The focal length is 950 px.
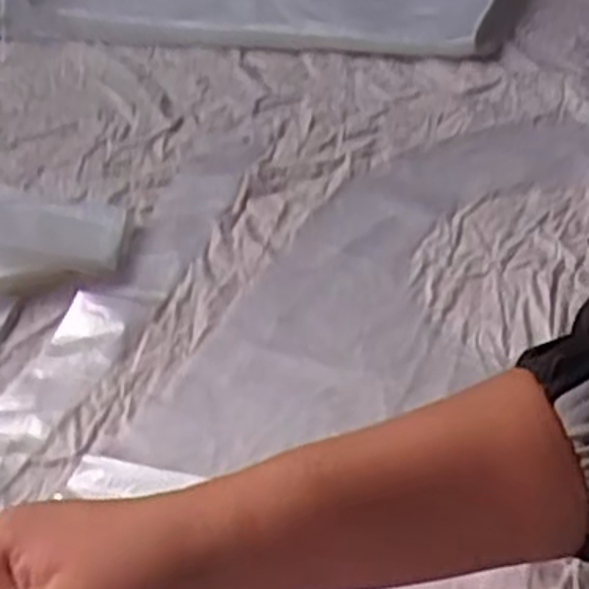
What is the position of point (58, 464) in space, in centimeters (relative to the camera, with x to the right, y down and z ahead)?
(-11.4, 8.2, 46.3)

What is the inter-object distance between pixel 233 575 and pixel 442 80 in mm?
536

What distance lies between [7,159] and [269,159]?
20.5 centimetres

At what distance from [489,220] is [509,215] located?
0.014m

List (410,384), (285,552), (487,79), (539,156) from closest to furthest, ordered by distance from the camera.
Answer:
(285,552), (410,384), (539,156), (487,79)

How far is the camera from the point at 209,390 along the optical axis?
49.9 cm

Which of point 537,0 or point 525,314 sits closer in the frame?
point 525,314

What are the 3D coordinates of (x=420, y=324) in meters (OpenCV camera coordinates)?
(0.069, 0.016, 0.521)

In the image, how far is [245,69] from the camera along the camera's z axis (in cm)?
79.9

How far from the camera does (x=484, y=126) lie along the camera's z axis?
681 millimetres

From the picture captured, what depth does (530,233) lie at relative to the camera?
1.877 ft

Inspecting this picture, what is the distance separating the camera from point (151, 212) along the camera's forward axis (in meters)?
0.639

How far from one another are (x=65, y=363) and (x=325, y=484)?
260 mm

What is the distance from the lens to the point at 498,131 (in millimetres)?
676

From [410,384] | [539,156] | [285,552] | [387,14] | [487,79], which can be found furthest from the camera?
[387,14]

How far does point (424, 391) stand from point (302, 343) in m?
0.082

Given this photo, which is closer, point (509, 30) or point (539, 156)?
point (539, 156)

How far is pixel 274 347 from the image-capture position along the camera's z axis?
0.523 meters

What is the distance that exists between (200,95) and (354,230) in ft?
0.804

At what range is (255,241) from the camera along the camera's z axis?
0.597 m

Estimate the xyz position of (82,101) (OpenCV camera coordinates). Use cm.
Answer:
(-17.5, -16.0, 79.5)

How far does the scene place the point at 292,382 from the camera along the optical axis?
49.9 centimetres

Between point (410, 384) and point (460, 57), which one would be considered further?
point (460, 57)
